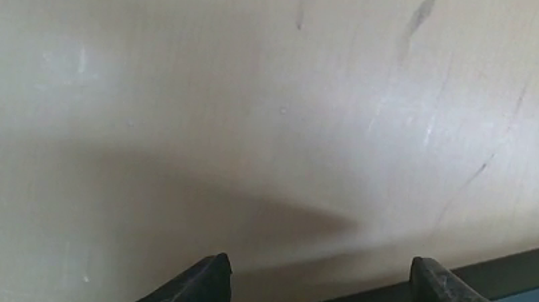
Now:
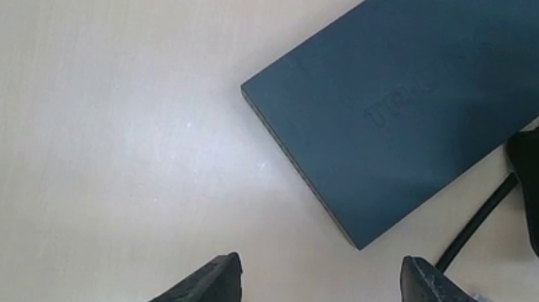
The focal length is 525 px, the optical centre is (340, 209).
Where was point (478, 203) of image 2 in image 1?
out of view
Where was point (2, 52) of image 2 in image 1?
out of view
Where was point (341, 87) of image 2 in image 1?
out of view
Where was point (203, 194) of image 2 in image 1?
out of view
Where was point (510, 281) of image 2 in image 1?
out of view
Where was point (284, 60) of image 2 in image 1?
out of view
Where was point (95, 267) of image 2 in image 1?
out of view
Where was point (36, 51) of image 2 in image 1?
out of view
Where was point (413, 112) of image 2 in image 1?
out of view
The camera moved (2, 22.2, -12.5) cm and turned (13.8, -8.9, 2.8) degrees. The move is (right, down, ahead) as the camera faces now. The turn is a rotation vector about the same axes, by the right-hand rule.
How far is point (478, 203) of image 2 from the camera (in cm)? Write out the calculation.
Match in image 1: out of view, so can't triangulate
Depth: about 29.5 cm
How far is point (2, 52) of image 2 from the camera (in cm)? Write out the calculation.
Match in image 1: out of view, so can't triangulate
Depth: about 25.8 cm
